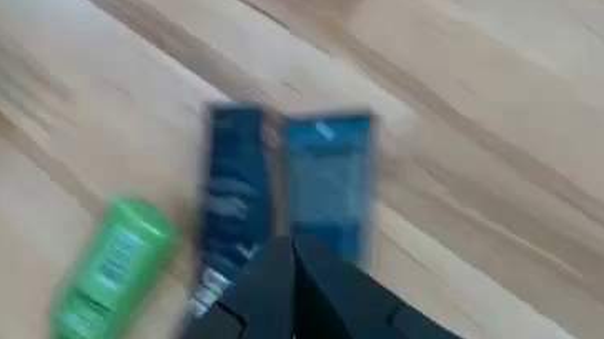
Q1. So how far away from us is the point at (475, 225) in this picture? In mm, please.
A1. 248 millimetres.

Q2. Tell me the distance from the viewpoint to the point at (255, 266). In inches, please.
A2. 3 inches.

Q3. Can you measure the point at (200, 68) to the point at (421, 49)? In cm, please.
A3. 11 centimetres.

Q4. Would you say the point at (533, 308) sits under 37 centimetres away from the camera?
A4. Yes.

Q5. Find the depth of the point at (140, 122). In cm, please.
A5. 29 centimetres.

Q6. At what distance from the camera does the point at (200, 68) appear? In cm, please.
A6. 28 centimetres.

